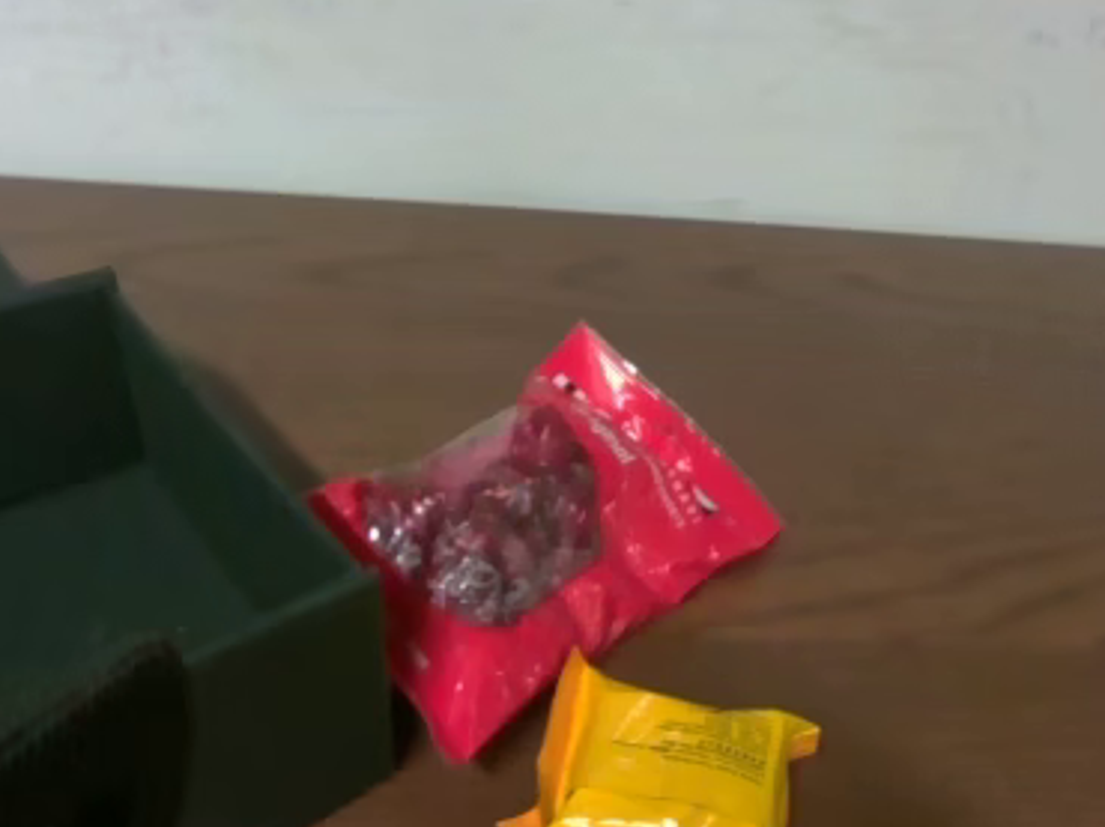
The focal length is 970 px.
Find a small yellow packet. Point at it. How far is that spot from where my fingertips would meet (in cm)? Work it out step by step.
Where the fingertips would meet: at (649, 704), depth: about 9.5 cm
Small yellow packet: at (667, 771), depth: about 24.9 cm
Forward = object depth - fingertip depth = 24.9 - 9.5 = 15.4 cm
Right of the fingertips: about 0.4 cm
Down from the fingertips: about 7.4 cm
Total distance = sqrt(forward^2 + right^2 + down^2) = sqrt(15.4^2 + 0.4^2 + 7.4^2) = 17.1 cm
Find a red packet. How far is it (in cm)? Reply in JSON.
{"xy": [545, 526], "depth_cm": 31.1}
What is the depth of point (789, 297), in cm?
54.4
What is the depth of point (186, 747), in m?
0.095
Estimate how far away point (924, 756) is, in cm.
29.1
